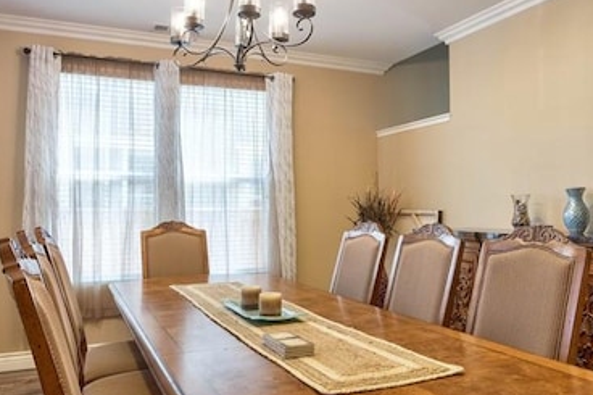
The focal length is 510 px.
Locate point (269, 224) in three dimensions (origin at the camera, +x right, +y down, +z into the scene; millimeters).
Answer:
(-231, 238, 4466)

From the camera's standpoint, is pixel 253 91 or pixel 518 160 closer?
pixel 518 160

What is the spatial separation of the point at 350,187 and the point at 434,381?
12.4 feet

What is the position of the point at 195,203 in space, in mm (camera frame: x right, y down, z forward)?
(-833, 53, 4249)

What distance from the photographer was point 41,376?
0.96 meters

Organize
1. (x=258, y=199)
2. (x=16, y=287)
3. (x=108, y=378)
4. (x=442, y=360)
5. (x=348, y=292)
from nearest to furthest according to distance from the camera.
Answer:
(x=16, y=287) → (x=442, y=360) → (x=108, y=378) → (x=348, y=292) → (x=258, y=199)

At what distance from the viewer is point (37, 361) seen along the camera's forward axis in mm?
946

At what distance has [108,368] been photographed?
2.27 meters

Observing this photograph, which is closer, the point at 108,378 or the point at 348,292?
the point at 108,378

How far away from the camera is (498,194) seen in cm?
364

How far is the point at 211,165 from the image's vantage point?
4.32 m

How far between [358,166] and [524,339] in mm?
3419

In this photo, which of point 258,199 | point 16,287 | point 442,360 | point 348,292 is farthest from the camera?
point 258,199

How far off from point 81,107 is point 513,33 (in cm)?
318

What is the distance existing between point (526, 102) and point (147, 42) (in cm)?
291

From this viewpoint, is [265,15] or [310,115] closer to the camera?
[265,15]

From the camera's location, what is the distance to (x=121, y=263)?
3992mm

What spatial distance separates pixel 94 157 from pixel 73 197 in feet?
1.13

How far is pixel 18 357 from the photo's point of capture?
377cm

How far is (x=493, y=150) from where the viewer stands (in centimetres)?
368

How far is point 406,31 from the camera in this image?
4106mm

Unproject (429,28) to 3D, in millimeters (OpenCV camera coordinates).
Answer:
(1041, -1326, 4016)

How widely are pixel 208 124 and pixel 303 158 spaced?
951 millimetres
